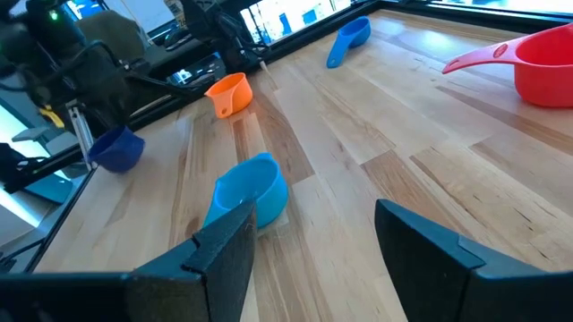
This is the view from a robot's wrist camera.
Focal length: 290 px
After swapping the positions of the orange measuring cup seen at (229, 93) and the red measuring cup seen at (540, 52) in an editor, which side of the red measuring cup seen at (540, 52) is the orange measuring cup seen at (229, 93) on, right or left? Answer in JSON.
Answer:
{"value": "right"}
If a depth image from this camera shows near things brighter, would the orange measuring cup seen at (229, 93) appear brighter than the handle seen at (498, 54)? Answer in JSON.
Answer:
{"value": "no"}
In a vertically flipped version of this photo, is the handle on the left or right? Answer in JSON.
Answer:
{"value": "right"}
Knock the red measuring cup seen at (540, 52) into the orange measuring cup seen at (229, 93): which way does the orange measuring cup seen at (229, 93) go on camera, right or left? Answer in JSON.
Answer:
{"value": "left"}
